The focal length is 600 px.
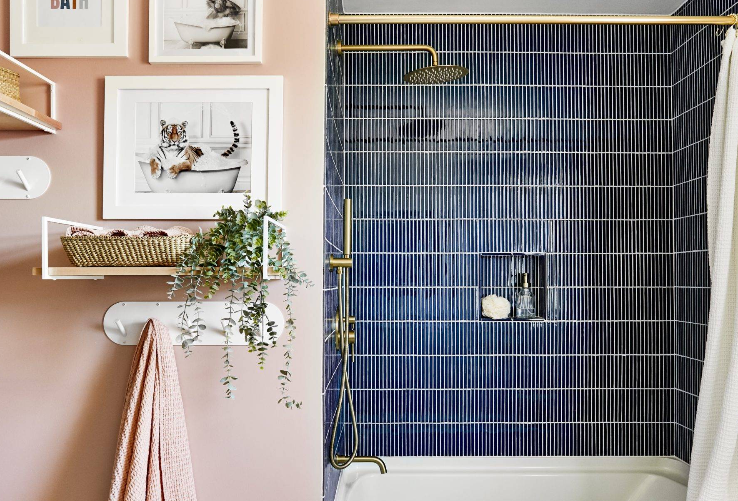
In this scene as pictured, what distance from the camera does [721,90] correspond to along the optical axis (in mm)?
1729

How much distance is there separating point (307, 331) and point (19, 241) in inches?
31.1

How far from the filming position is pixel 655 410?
238 cm

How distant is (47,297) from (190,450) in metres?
0.55

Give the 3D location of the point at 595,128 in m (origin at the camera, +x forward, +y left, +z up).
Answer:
(2.45, -0.94, 0.50)

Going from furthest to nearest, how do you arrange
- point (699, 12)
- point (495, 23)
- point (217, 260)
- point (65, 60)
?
point (699, 12) → point (495, 23) → point (65, 60) → point (217, 260)

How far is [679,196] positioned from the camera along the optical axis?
2.36 m

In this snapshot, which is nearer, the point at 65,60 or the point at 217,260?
the point at 217,260

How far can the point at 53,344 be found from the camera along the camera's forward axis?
1.60m

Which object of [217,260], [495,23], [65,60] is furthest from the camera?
[495,23]

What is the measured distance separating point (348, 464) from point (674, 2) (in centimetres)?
220

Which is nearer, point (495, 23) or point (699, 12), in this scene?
point (495, 23)

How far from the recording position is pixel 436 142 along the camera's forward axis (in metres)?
2.49

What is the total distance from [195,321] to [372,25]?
166cm

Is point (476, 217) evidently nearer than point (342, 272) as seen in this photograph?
No

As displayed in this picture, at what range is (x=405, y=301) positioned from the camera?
2461 mm

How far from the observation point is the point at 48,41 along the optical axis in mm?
1627

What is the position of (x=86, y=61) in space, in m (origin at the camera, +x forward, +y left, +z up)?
(1.63, 0.73, 0.49)

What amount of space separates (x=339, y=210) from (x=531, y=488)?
52.2 inches

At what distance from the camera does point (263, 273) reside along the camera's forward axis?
135 centimetres

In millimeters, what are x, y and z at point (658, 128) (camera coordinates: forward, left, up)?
(2446, -1201, 505)

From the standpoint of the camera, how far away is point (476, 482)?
2.29m

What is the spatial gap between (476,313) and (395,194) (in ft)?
1.96
